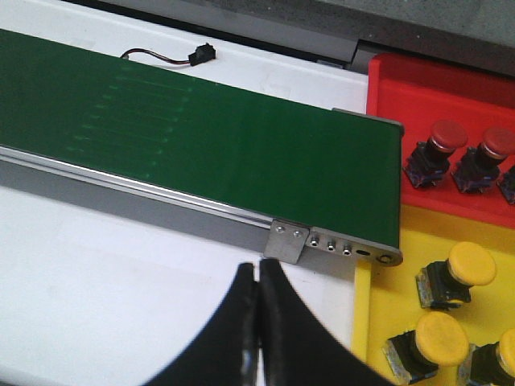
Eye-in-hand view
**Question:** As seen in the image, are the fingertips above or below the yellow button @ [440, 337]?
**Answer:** above

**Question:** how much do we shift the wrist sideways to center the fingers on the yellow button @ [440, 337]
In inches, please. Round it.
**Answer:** 5 inches right

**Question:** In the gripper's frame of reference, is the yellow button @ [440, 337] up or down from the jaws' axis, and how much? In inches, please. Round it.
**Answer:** 5 inches down

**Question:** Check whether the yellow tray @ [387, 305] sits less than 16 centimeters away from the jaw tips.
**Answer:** no

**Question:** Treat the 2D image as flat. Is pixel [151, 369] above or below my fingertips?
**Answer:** below

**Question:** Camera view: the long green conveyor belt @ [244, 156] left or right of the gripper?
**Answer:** left

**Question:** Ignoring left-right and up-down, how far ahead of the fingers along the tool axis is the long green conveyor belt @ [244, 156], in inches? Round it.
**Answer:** 10 inches

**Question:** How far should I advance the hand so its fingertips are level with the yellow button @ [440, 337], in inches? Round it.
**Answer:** 5 inches

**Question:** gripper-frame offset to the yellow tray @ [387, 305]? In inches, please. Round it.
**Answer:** 5 inches right / 7 inches down / 8 inches forward

